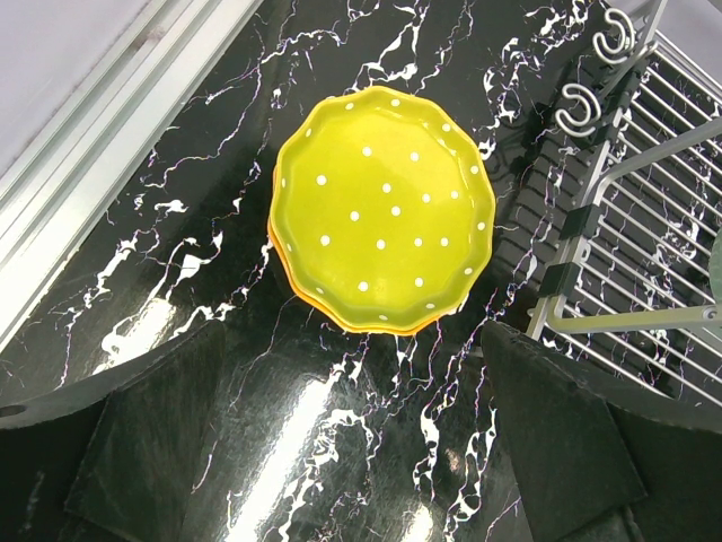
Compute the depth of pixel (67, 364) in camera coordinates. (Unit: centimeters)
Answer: 30.9 centimeters
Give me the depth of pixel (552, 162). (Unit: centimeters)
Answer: 46.2 centimeters
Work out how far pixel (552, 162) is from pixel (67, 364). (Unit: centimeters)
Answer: 47.4 centimeters
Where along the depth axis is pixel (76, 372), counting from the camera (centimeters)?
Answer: 31.0 centimeters
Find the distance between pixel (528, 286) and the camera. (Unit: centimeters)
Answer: 43.6 centimeters
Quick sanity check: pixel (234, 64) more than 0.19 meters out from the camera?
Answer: yes
